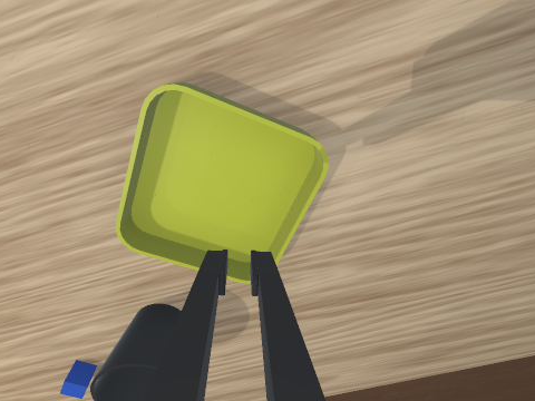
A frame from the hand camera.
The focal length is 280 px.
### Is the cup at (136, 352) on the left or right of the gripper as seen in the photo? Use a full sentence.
To line up with the cup at (136, 352), the gripper must shift left.

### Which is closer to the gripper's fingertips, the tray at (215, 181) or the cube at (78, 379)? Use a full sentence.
Considering the tray at (215, 181) and the cube at (78, 379), the one nearest the gripper tips turns out to be the tray.

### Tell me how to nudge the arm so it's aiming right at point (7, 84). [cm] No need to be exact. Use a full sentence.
The end effector points straight at point (7, 84) after shifting 17 cm to the left and 9 cm up.

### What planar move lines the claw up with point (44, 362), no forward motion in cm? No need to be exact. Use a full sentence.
The gripper is lined up with point (44, 362) once it moves 24 cm to the left and 22 cm down.

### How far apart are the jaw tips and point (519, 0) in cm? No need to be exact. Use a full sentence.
Point (519, 0) lies roughly 25 cm from the fingertips.

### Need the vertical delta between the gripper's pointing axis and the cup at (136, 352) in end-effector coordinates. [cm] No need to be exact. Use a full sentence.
In the wrist view, the vertical jog that puts the tool tip in line with the cup at (136, 352) is 13 cm down.

